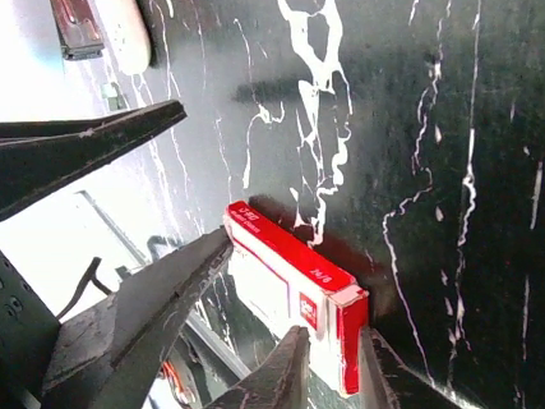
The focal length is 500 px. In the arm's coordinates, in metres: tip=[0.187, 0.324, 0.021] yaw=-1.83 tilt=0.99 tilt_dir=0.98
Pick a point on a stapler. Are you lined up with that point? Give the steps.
Stapler: at (88, 14)
Going straight down, the gripper lands at: (336, 340)
Error right in the image ≈ -0.147 m
Error up in the image ≈ 0.075 m
Image right, in the arm's axes = (cos(yaw), sin(yaw)) = (cos(-1.83), sin(-1.83)) = (-0.256, -0.967)
Image up, in the arm's axes = (-sin(yaw), cos(yaw)) = (0.967, -0.256)
Move = error right * image right + error up * image up = -0.147 * (-0.256, -0.967) + 0.075 * (0.967, -0.256) = (0.110, 0.123) m
Target = tip + move = (0.187, 0.324) + (0.110, 0.123) = (0.297, 0.447) m
Length of the move = sqrt(0.110^2 + 0.123^2) = 0.165 m
Lined up (within 0.02 m)? 0.165 >= 0.02, so no
